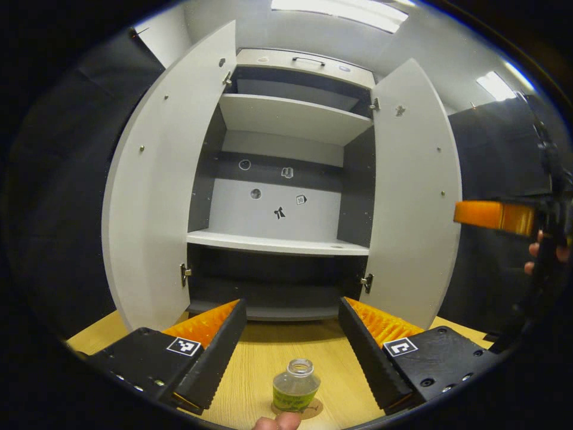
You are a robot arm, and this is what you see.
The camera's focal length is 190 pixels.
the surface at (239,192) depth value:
64 centimetres
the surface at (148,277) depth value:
21 centimetres
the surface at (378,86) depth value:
42 centimetres
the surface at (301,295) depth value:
54 centimetres
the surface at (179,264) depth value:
33 centimetres
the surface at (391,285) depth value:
34 centimetres
